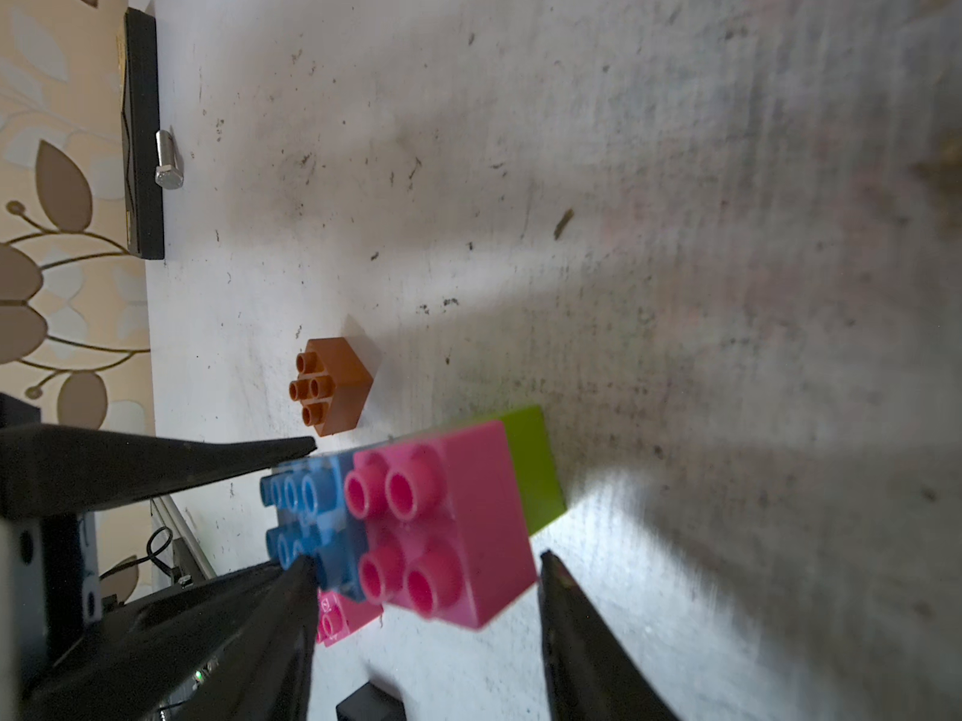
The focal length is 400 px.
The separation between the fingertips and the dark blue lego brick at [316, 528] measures 3.1cm.
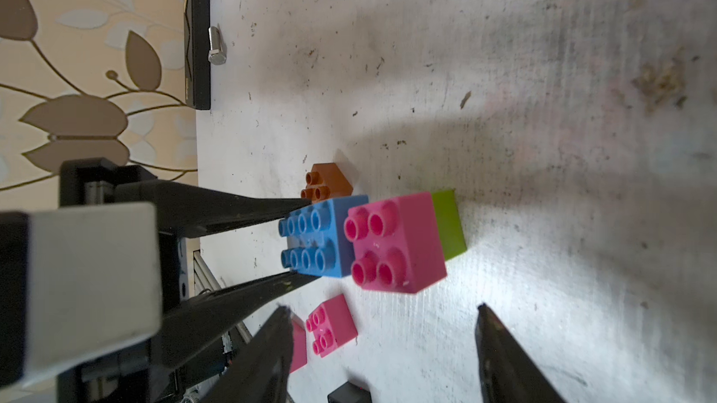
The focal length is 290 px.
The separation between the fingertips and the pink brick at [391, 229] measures 3.0cm.
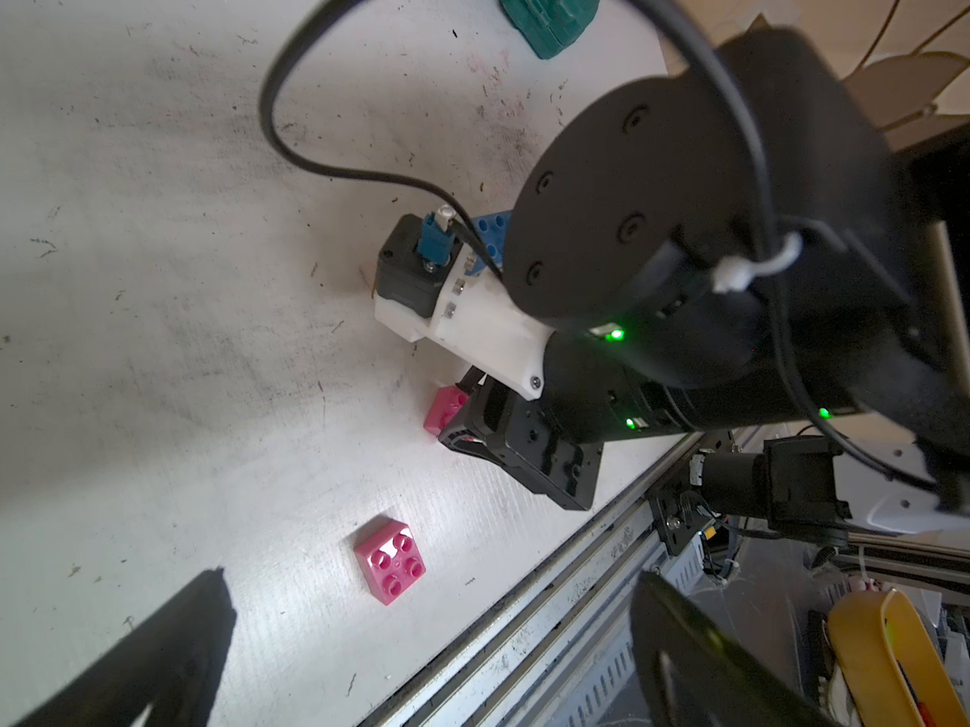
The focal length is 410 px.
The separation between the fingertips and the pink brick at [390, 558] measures 15.6cm.
